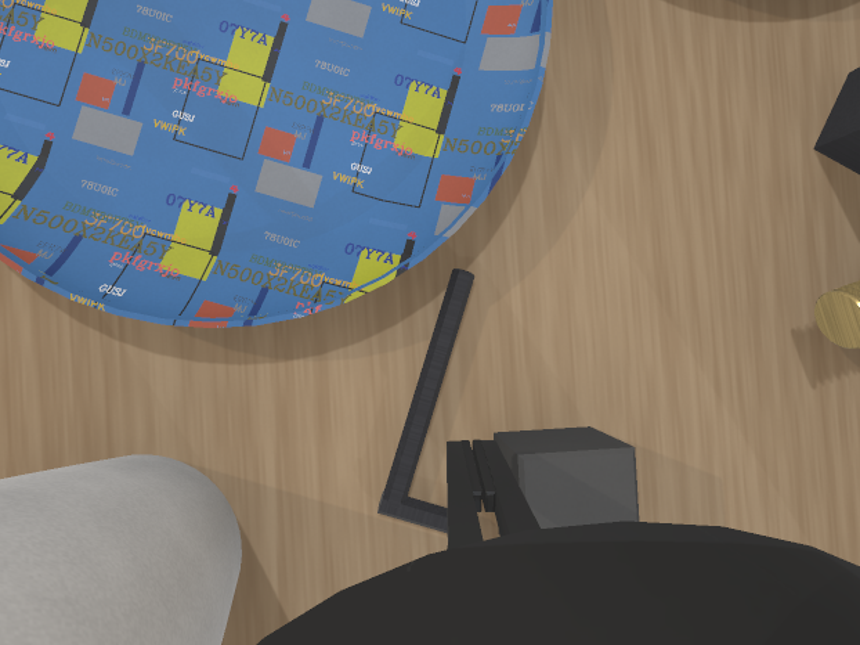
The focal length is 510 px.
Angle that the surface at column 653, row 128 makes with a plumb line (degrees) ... 90°
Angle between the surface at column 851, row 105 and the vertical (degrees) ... 0°
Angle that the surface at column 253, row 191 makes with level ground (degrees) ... 0°
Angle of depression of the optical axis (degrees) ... 85°
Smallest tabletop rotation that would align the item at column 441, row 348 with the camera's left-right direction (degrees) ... 73°
